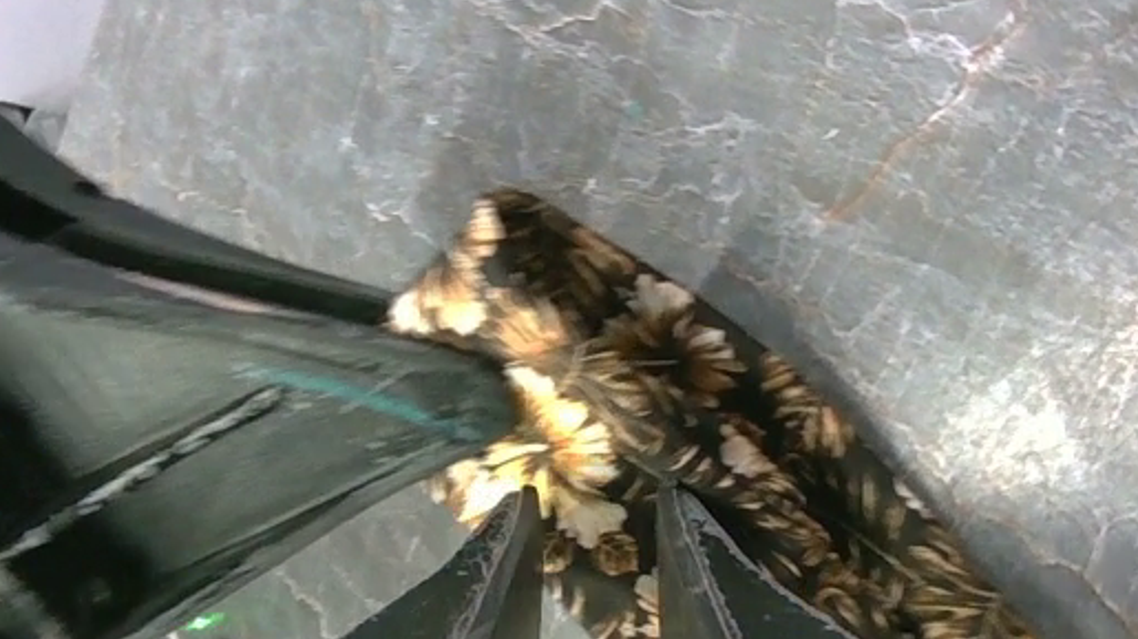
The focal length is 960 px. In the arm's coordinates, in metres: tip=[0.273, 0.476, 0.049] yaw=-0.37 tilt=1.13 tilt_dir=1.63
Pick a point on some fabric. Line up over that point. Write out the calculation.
Fabric: pixel (661, 401)
Where the gripper would land: (598, 510)
Gap right in the image: about 0.009 m
Gap up in the image: about 0.018 m
Image right, in the arm's axes = (cos(yaw), sin(yaw)) = (cos(-0.37), sin(-0.37)) = (0.932, -0.362)
Image up, in the arm's axes = (-sin(yaw), cos(yaw)) = (0.362, 0.932)
Move = gap right * image right + gap up * image up = 0.009 * (0.932, -0.362) + 0.018 * (0.362, 0.932) = (0.015, 0.014) m
Target = tip + move = (0.273, 0.476) + (0.015, 0.014) = (0.288, 0.490) m
Distance to move = sqrt(0.015^2 + 0.014^2) = 0.021 m
Already lined up (within 0.02 m)? 0.021 >= 0.02, so no
